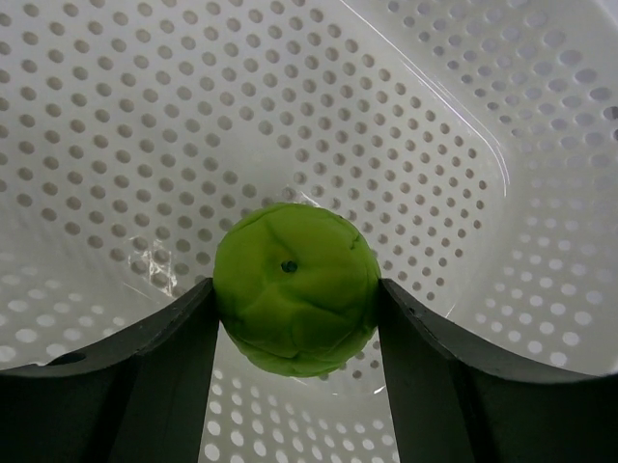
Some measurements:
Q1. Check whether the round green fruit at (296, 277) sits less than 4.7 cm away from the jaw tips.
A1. Yes

